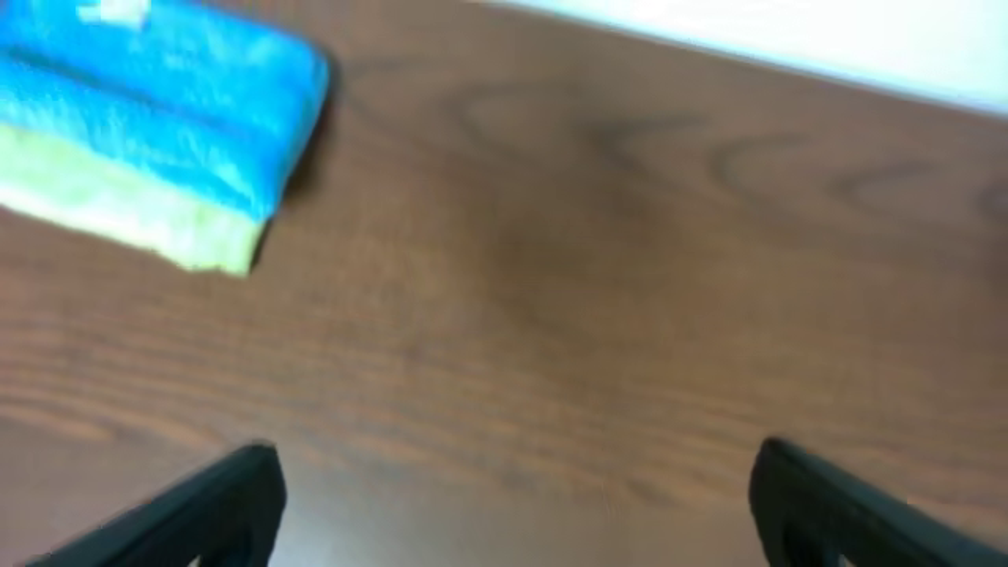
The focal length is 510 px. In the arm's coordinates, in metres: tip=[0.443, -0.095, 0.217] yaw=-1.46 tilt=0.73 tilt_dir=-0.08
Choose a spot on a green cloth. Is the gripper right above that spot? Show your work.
Green cloth: pixel (142, 213)
Going straight down, the gripper lands at: (442, 433)
Error right in the picture ≈ -0.174 m
Error up in the picture ≈ 0.118 m
Picture right, in the arm's axes = (cos(yaw), sin(yaw)) = (cos(-1.46), sin(-1.46)) = (0.111, -0.994)
Picture up, in the arm's axes = (-sin(yaw), cos(yaw)) = (0.994, 0.111)
Move = error right × picture right + error up × picture up = -0.174 × (0.111, -0.994) + 0.118 × (0.994, 0.111) = (0.098, 0.186) m
Target = tip + move = (0.443, -0.095) + (0.098, 0.186) = (0.541, 0.091) m
Length of the move = √(0.098² + 0.186²) = 0.210 m
Lined up (within 0.02 m)? 0.210 ≥ 0.02, so no
